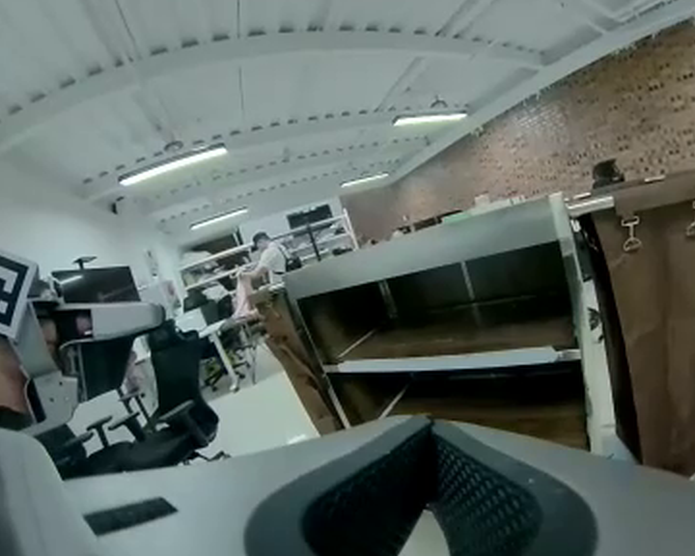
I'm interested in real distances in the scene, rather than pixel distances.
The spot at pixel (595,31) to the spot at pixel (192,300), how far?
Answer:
5.94m.
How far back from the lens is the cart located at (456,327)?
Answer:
0.82m.
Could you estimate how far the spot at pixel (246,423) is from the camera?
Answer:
2.45m.
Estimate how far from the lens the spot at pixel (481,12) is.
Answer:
1.91m.
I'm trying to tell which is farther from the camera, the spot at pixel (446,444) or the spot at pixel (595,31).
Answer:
The spot at pixel (595,31).
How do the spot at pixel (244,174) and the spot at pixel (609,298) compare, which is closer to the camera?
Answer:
The spot at pixel (609,298).
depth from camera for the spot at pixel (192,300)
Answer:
3.97m.
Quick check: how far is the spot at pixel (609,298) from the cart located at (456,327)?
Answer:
0.47m.
